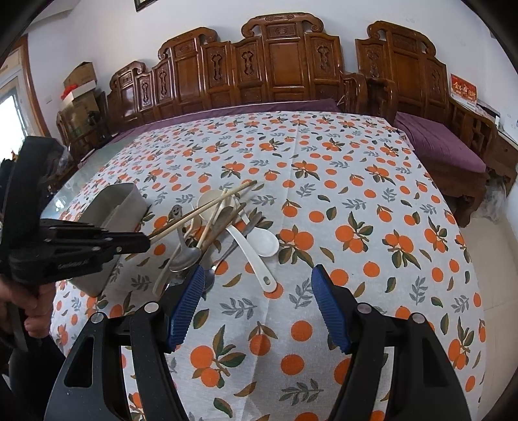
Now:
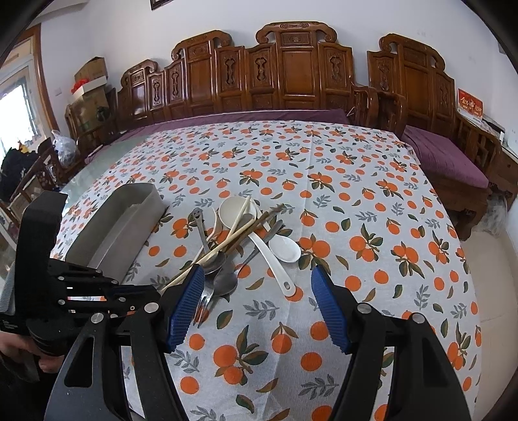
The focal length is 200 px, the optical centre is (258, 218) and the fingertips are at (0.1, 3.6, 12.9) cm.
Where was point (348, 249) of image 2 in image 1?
[334, 240]
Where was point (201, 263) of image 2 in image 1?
[177, 260]
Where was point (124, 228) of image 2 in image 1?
[105, 229]
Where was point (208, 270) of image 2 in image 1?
[181, 267]
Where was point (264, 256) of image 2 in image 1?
[243, 251]
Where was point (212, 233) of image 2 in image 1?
[190, 228]
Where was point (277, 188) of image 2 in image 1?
[259, 180]
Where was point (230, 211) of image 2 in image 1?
[209, 206]
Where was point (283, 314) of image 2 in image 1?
[261, 312]
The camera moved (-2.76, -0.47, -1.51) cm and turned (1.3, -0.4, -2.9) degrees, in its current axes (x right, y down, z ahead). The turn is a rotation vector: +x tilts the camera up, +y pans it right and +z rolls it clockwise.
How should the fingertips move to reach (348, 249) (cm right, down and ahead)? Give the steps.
Same point in image 1: (334, 240)
Lens distortion: too large to triangulate
Depth ≈ 24.8 cm
Right of the camera ≈ 12.2 cm
Down from the camera ≈ 4.2 cm
Offset = (right, down, depth) - fingertips = (12.2, 4.2, 24.8) - (0.1, 3.6, 12.9) = (12.1, 0.6, 11.9) cm
If I closed now, would that point be between the fingertips? no
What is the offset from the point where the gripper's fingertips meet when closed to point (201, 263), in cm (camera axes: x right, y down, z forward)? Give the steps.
Same point in image 1: (177, 260)
Lens distortion: too large to triangulate
Depth ≈ 23.3 cm
Right of the camera ≈ -6.9 cm
Down from the camera ≈ 5.5 cm
Offset = (right, down, depth) - fingertips = (-6.9, 5.5, 23.3) - (0.1, 3.6, 12.9) = (-7.0, 1.9, 10.4) cm
If I closed now, would that point be between the fingertips? no
